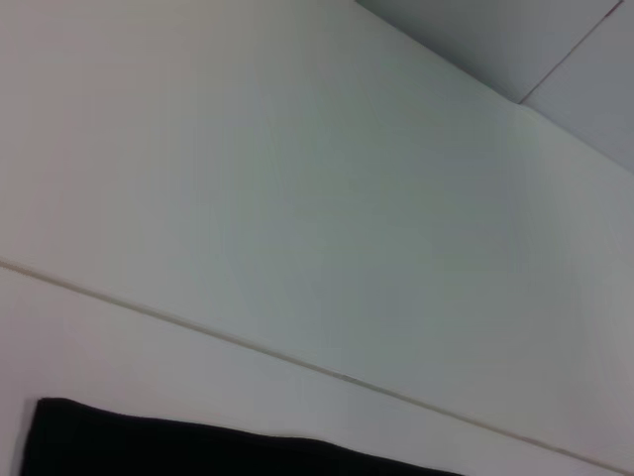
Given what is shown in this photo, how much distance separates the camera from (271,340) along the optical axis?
325 mm

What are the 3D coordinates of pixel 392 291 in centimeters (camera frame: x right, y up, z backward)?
(5.7, -3.4, -41.4)

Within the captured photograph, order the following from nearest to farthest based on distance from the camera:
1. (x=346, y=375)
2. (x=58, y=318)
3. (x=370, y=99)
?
1. (x=58, y=318)
2. (x=346, y=375)
3. (x=370, y=99)

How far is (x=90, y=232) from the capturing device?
0.998ft

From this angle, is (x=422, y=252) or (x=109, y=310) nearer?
(x=109, y=310)

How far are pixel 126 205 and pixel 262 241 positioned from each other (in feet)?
0.276

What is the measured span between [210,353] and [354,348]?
9.5 cm

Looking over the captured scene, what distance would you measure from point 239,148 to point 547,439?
0.285 metres

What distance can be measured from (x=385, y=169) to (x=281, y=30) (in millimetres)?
178

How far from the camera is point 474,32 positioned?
31.10 inches

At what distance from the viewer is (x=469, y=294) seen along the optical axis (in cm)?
46.5

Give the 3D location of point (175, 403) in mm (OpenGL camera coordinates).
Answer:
(-60, -72, -271)

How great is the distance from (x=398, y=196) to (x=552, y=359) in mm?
175

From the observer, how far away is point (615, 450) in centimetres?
44.1

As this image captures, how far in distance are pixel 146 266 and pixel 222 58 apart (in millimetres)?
238

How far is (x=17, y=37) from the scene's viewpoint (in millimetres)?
367

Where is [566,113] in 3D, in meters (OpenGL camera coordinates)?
(0.370, 0.185, -0.881)

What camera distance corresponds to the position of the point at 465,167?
2.019ft

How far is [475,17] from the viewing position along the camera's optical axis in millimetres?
777

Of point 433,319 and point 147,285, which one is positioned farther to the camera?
point 433,319

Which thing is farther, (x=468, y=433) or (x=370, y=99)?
(x=370, y=99)

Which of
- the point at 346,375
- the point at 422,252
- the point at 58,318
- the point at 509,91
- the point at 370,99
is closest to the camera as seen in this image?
the point at 58,318

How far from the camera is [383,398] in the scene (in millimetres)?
344
